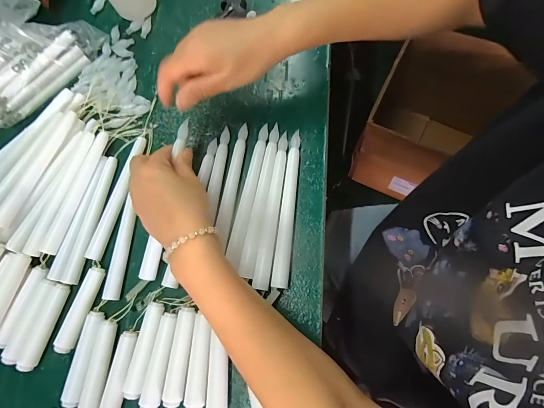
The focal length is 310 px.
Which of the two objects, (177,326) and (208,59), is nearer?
(208,59)

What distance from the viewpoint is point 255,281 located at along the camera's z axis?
1.012 ft

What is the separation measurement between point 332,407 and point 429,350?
11.2cm

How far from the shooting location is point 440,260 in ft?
1.052

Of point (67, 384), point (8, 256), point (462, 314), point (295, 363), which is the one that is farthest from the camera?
point (8, 256)

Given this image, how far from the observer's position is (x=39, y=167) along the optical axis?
0.360m

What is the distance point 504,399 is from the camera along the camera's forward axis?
0.603 ft

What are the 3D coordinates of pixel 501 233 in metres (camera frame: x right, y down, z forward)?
(0.188, 0.024, 0.254)

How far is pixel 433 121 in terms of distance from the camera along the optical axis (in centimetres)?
65.4

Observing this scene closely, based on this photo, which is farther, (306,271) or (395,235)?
(395,235)

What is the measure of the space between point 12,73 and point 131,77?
14.1cm

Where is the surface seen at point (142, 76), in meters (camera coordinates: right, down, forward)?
(-0.169, -0.165, 0.408)

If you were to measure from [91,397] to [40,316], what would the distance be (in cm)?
10.2

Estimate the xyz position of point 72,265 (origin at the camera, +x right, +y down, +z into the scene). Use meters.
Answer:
(-0.218, 0.067, 0.340)

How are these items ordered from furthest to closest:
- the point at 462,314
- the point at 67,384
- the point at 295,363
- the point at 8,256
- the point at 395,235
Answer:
1. the point at 395,235
2. the point at 8,256
3. the point at 67,384
4. the point at 462,314
5. the point at 295,363

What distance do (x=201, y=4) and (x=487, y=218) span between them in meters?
0.428

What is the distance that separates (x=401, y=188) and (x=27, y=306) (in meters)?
0.961

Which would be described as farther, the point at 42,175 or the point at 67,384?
the point at 42,175

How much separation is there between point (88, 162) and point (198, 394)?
281 millimetres

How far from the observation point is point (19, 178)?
0.349 metres

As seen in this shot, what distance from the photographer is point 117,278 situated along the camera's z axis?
336 millimetres

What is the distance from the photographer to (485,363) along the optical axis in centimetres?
21.6

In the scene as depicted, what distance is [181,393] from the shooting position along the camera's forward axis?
293mm
